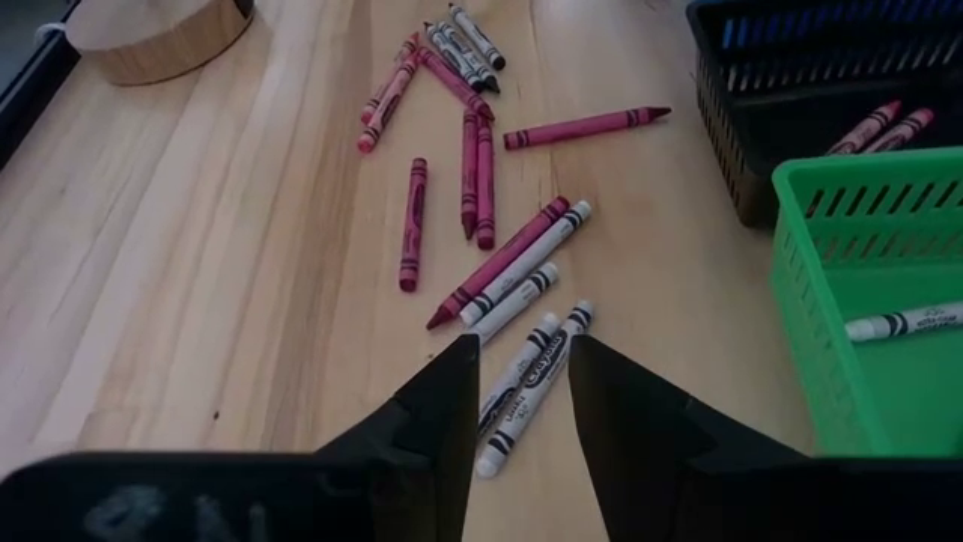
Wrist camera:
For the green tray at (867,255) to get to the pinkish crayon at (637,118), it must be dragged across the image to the left.
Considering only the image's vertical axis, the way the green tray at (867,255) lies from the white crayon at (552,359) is up.
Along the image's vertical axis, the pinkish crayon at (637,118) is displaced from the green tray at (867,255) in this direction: up.
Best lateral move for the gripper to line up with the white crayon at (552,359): right.
